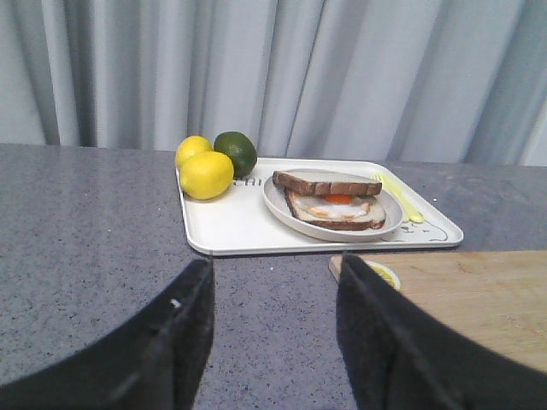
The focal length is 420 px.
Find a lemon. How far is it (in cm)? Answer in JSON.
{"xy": [206, 175], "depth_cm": 55.7}
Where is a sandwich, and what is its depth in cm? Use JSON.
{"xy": [329, 200], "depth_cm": 57.3}
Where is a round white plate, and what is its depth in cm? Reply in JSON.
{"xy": [274, 194], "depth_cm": 61.9}
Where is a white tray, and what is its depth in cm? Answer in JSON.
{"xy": [232, 224], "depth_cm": 53.9}
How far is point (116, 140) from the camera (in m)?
0.727
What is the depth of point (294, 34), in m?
0.697
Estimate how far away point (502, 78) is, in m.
0.893
